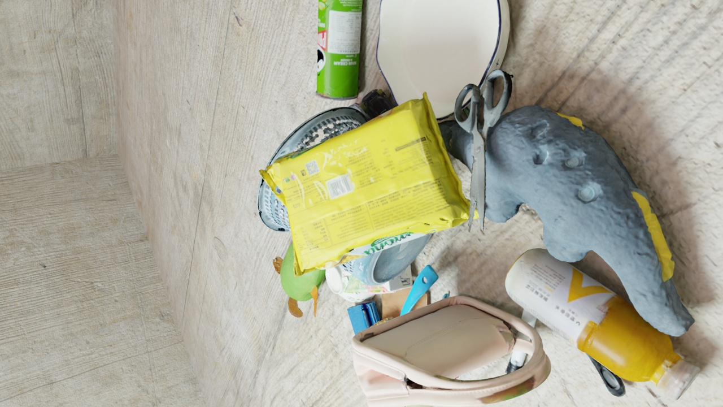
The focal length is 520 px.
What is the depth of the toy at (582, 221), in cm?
53.3
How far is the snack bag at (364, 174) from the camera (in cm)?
61.9
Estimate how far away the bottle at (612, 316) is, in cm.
52.4
